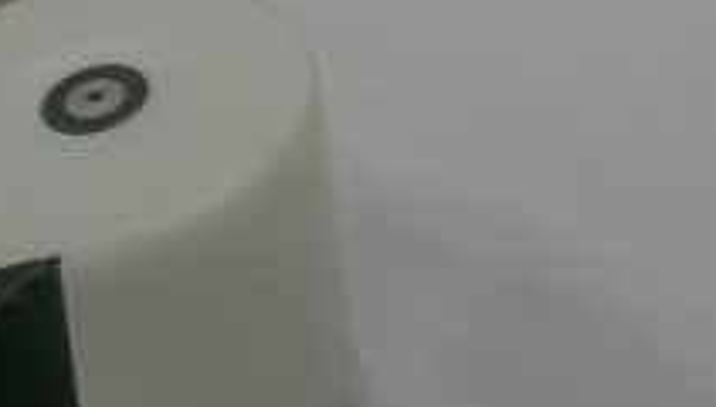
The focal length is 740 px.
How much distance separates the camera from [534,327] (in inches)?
9.27

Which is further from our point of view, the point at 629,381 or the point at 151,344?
the point at 629,381

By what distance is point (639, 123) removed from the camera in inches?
11.63

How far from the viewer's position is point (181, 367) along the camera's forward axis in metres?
0.144

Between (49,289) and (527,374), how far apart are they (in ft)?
0.561

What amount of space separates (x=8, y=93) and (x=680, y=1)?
0.307 m

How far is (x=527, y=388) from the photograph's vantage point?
0.725 feet

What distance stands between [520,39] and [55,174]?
0.822 ft

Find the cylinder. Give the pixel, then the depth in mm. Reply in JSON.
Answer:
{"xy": [147, 242], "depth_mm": 124}

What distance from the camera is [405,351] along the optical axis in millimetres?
233

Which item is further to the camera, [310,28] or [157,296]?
[310,28]

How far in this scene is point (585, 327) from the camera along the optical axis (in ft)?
0.768

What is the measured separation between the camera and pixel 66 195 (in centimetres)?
13.0

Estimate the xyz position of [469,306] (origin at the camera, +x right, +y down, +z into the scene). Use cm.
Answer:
(3.7, 3.5, 24.3)

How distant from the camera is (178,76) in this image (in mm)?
149

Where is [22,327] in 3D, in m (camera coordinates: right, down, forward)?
(-0.035, 0.013, 0.078)

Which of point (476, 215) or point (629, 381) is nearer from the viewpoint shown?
point (629, 381)

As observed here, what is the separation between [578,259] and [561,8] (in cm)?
15.1
